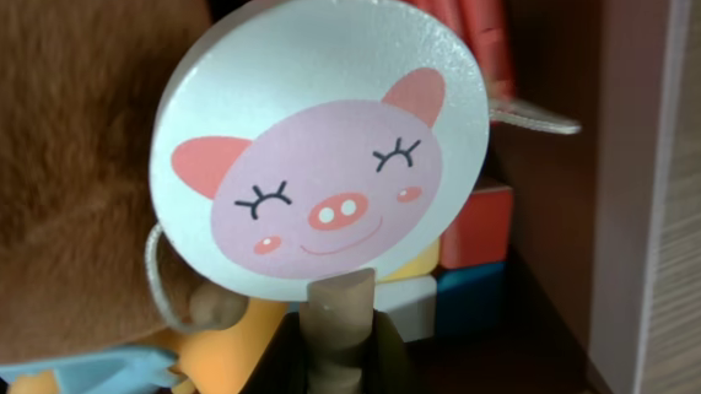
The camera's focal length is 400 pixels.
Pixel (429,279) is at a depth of 4.8 in.
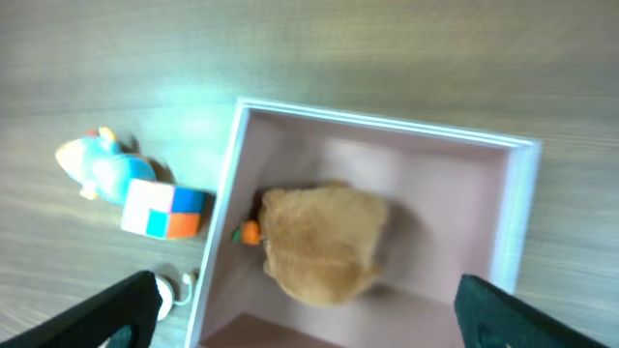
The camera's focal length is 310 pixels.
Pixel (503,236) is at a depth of 7.6 in.
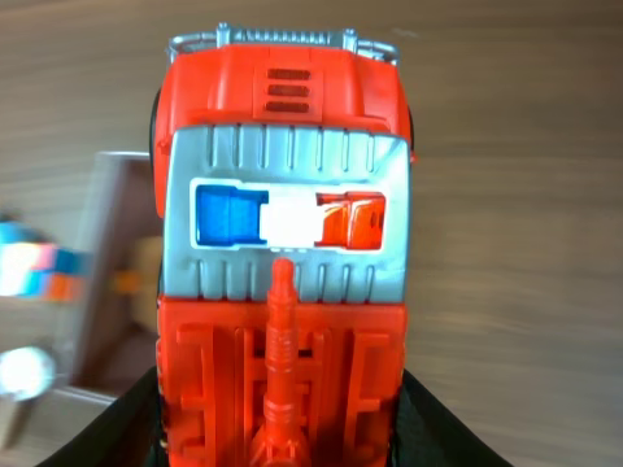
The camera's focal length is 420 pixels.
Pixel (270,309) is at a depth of 2.8 in.
